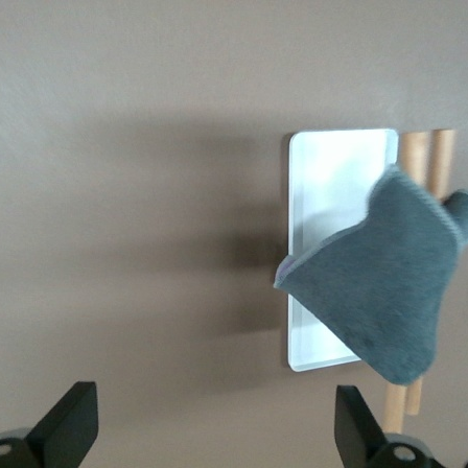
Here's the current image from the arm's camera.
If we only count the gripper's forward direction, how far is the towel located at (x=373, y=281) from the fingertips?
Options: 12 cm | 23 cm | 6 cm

12 cm

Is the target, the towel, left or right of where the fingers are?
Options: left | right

right

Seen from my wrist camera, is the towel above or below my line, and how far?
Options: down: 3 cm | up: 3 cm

up: 3 cm

